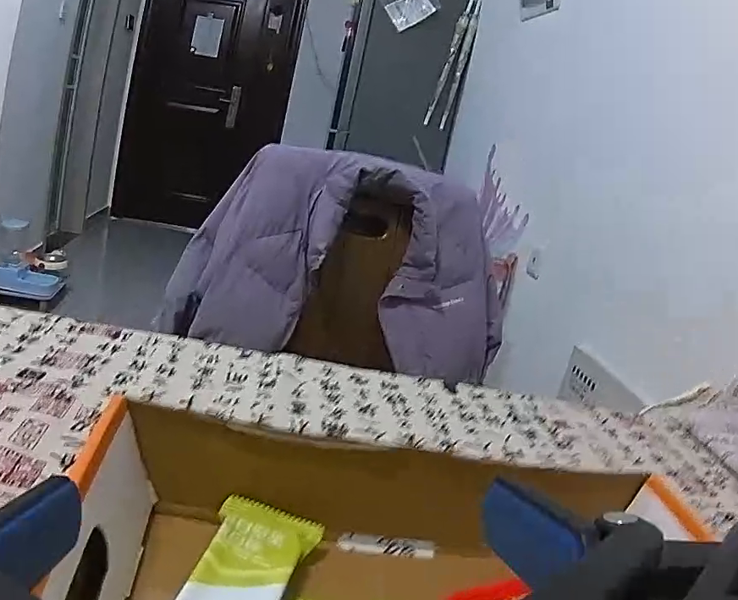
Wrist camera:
Question: The spot at (327, 121) closer than the spot at (466, 122)? (yes/no)
Answer: No

Question: Next, the distance between the spot at (327, 121) and the spot at (289, 245).
Answer: 369 cm

Question: Is the spot at (17, 466) at less than 10 cm from the camera? (yes/no)
Answer: No

Question: I'm wondering how far the spot at (466, 122) is from the spot at (17, 466).
Answer: 272 cm

Question: depth from camera for the spot at (311, 142)
Answer: 460 cm

